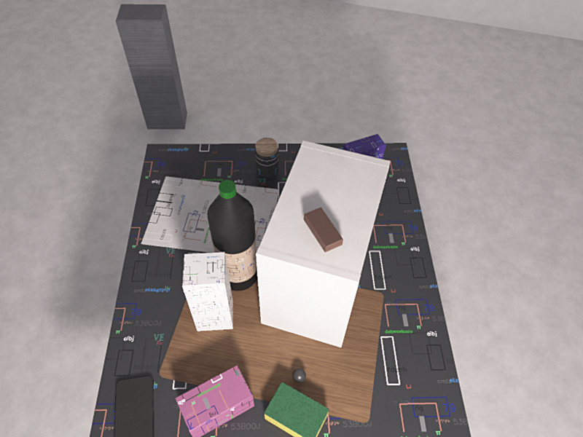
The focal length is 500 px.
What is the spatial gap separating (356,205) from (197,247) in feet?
1.45

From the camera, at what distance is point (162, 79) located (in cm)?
207.6

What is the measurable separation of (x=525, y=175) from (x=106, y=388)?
1920mm

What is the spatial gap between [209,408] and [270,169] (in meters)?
0.60

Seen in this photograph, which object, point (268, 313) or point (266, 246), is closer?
point (266, 246)

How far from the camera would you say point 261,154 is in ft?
4.03

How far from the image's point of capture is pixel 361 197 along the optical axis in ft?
2.97

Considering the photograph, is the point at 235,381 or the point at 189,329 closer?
the point at 235,381

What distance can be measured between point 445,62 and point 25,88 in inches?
84.44

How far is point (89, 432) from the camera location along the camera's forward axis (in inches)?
60.62

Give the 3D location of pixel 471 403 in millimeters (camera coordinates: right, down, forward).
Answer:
(581, 598, 1614)

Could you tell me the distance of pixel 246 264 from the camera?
1022 millimetres

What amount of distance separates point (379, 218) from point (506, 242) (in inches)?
39.11

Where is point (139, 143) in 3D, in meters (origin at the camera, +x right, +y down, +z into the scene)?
(-0.687, -0.338, 2.254)

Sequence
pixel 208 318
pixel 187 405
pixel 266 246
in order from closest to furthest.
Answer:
pixel 266 246 < pixel 187 405 < pixel 208 318

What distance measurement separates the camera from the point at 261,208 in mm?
1238

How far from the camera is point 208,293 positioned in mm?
913

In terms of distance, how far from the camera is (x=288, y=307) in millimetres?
957

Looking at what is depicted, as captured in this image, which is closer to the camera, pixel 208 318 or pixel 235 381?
pixel 235 381

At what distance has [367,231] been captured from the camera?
861 mm

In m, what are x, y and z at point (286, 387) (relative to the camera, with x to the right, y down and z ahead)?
(-0.009, 0.319, 0.942)

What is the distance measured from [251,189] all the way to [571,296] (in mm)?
1325

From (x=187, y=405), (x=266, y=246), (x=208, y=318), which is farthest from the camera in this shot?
(x=208, y=318)
